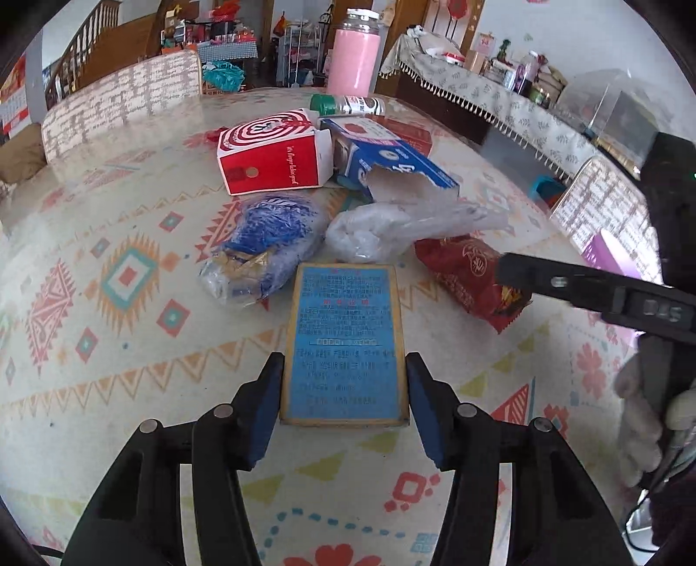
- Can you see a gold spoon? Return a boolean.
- False
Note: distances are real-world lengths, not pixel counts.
- From the point at column 406, row 445, how far is the point at column 175, row 153?
- The point at column 175, row 153 lies at a distance from the point at column 406, row 445 of about 352 mm.
- Give a pixel on the red snack bag, and its distance along the optical axis in millimetres.
- column 470, row 279, 144 mm
- Point to the green-capped bottle.
- column 348, row 105
- What's the as-the-crow-flies distance from the point at column 353, row 295 to the point at column 333, row 65?
- Taking depth into account, the point at column 353, row 295 and the point at column 333, row 65 are 389 mm apart.
- Report the depth value at the blue-patterned plastic bag.
- The blue-patterned plastic bag appears at a camera distance of 137 mm.
- Point to a red carton, then give the depth in millimetres.
- column 274, row 157, 178 mm
